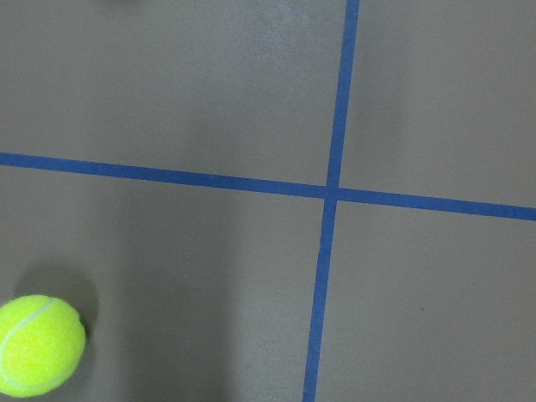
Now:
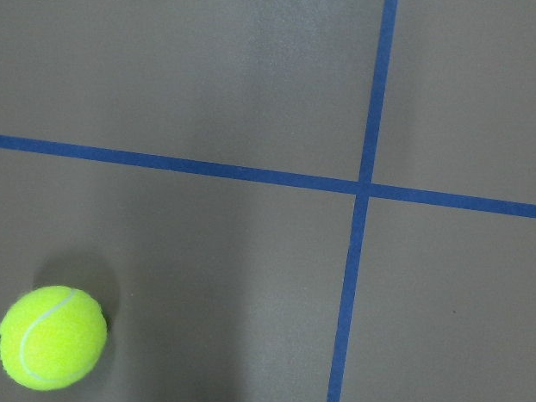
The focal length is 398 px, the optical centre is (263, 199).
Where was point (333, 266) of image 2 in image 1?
[304, 268]
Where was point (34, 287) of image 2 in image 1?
[13, 296]
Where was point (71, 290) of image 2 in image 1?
[49, 299]
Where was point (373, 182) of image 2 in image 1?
[340, 186]
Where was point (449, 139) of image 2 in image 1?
[411, 144]
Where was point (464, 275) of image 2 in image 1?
[431, 274]
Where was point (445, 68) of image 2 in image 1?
[405, 76]
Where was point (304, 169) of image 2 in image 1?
[274, 175]
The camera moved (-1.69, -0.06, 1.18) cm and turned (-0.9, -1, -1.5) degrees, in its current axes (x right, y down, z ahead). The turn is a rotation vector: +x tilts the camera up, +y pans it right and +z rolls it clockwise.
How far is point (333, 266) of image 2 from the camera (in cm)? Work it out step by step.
Same point in image 1: (304, 268)
Lens distortion: small
With the camera's turn undone = (304, 268) rotated by (0.9, 1, 1.5) degrees = (309, 263)
Parallax in x = 309 - 333 = -24 px
Pixels from centre = 309 - 263 = 46 px
Depth = (focal length · move right - pixels from centre · move ahead) / parallax = (398 · (-1.69) - 46 · 1.18) / (-24) = (-672.62 - 54.28) / (-24) = -726.9 / (-24) = 30.3 cm
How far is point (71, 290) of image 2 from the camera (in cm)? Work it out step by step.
Same point in image 1: (49, 299)
Lens distortion: small
With the camera's turn undone = (49, 299) rotated by (0.9, 1, 1.5) degrees = (56, 286)
Parallax in x = 56 - 71 = -15 px
Pixels from centre = 56 - 263 = -207 px
Depth = (focal length · move right - pixels from centre · move ahead) / parallax = (398 · (-1.69) - (-207) · 1.18) / (-15) = (-672.62 - (-244.26)) / (-15) = -428.36 / (-15) = 28.6 cm
